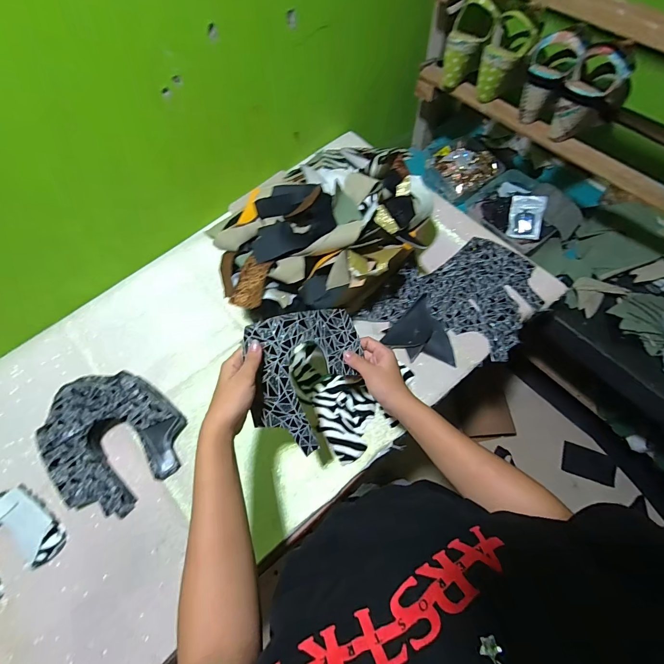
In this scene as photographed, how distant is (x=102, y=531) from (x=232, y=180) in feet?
2.231

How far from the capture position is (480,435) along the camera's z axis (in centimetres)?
126.4

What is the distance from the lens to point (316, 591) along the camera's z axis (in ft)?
0.792

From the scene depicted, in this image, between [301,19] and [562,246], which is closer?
[301,19]

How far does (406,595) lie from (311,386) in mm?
406

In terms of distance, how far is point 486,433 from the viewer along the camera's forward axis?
4.147 feet

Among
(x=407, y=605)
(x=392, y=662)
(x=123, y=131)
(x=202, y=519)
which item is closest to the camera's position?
(x=392, y=662)

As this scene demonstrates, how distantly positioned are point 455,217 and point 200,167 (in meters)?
0.531

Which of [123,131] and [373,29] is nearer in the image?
[123,131]

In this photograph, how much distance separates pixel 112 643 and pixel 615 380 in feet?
3.393

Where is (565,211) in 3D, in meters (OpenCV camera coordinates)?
(0.536, -0.276, 0.790)

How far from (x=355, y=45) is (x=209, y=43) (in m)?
0.342

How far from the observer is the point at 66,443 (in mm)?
533

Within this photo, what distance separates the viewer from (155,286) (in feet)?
2.403

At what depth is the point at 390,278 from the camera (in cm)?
66.9

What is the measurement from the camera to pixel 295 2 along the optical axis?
564 mm

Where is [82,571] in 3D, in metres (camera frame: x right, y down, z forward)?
(-0.377, 0.361, 0.520)

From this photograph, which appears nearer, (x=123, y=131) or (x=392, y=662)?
(x=392, y=662)

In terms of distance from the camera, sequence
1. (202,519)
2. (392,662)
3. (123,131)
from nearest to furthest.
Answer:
(392,662) → (202,519) → (123,131)

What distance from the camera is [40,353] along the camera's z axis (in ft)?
2.178

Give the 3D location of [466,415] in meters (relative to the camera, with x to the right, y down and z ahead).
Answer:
(0.498, 0.308, 1.280)

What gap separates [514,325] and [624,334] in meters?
0.303

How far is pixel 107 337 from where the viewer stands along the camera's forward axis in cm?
68.9
